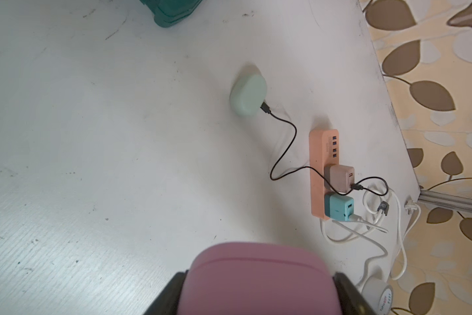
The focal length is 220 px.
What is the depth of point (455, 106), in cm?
53.4
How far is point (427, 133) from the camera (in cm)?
63.2
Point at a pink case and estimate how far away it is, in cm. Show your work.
Location: (260, 306)
Endpoints: (179, 300), (338, 300)
Span in the image = 338 − 179 = 159 px
True span ≈ 5.4 cm
Depth = focal length × true span / span in the image = 220 × 5.4 / 159 = 7.5 cm
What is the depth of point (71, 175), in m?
0.212
